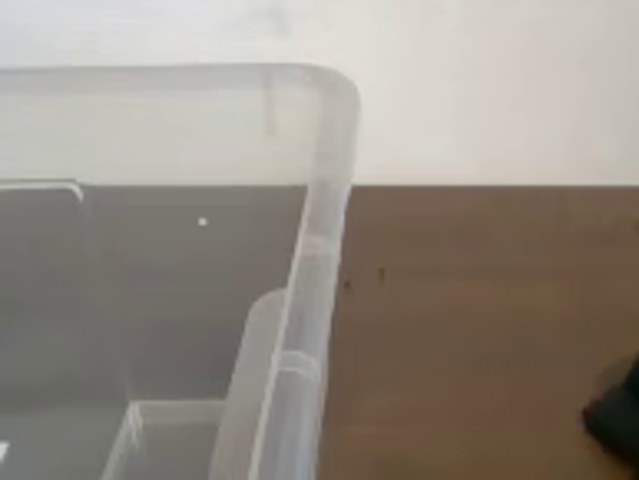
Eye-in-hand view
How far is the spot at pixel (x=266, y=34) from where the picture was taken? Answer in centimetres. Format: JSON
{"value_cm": 60.9}
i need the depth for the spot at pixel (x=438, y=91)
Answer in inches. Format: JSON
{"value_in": 24.1}
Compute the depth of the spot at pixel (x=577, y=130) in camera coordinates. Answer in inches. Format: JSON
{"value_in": 24.2}
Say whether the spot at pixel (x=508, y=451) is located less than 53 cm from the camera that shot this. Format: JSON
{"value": true}
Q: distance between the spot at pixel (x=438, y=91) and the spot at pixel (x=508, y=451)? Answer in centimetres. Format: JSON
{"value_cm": 27.0}
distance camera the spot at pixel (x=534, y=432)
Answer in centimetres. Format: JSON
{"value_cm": 40.8}
